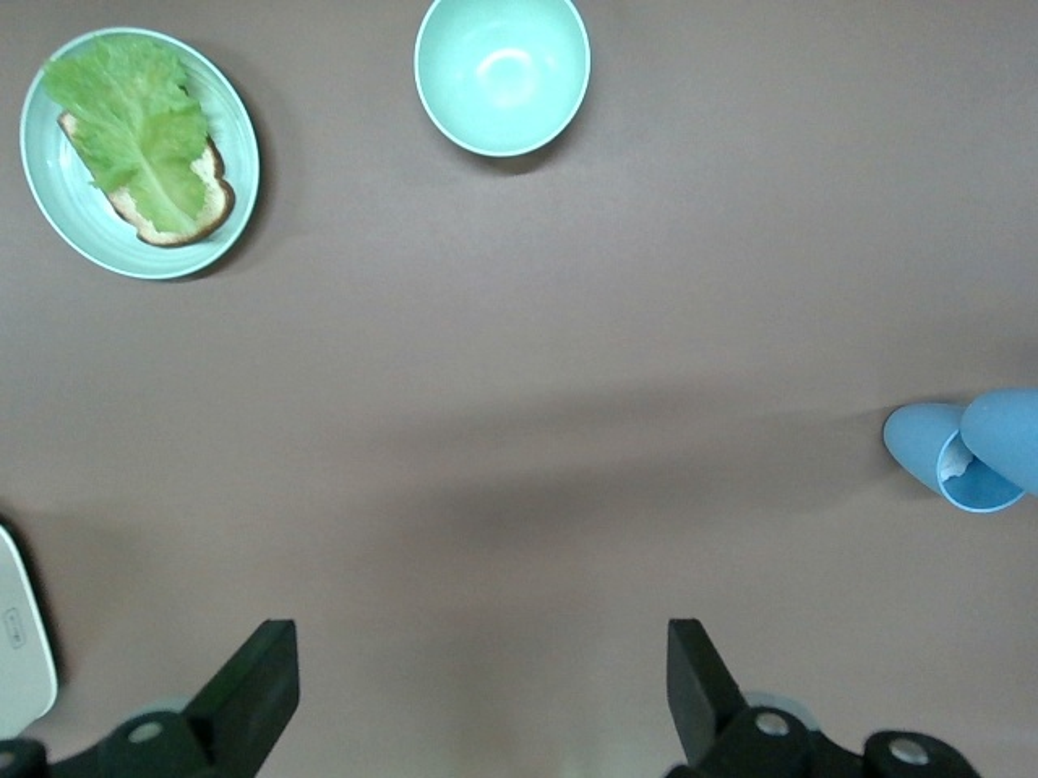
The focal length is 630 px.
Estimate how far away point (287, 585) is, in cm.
62.4
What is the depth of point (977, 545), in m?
0.598
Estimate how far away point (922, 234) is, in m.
0.542
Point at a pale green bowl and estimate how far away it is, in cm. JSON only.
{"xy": [501, 75], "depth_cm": 51.6}
